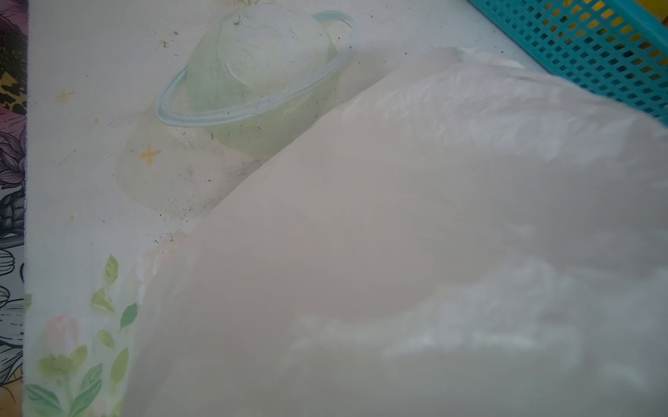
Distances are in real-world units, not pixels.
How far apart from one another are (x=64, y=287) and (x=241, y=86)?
0.310 m

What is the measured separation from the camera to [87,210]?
288 millimetres

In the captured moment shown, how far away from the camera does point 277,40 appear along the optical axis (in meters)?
0.312

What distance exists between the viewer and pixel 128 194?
29.0 cm

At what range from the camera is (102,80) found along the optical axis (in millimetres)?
308

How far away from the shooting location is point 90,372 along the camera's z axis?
0.267 m

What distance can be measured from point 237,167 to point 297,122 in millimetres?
92

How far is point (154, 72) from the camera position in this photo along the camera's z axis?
308 mm

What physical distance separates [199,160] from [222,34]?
0.163m

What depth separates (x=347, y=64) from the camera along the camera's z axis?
307 millimetres

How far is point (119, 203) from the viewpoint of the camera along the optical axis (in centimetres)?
28.9

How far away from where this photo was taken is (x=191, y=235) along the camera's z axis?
0.273m

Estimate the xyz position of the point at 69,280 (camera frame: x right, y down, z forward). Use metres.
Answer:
(-0.304, 0.090, 0.279)

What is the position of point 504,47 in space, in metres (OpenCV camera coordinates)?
(0.234, -0.187, 0.306)

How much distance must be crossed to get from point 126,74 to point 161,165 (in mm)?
128

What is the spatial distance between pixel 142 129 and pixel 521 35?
19.18 inches

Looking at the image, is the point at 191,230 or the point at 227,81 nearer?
the point at 191,230

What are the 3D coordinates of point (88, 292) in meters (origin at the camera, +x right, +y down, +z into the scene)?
(-0.280, 0.102, 0.277)

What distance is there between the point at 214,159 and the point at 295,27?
0.196 m

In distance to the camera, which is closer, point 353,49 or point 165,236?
point 165,236
